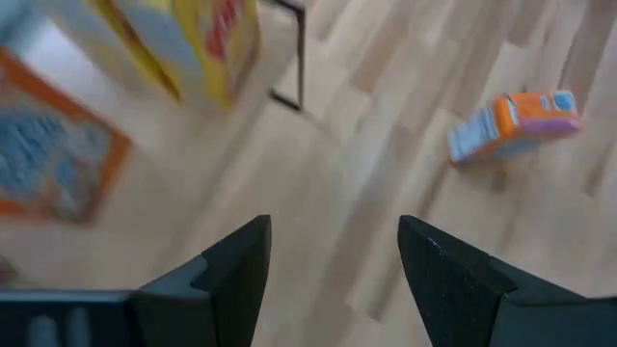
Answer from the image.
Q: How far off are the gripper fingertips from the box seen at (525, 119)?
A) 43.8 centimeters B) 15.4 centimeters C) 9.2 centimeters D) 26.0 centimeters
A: D
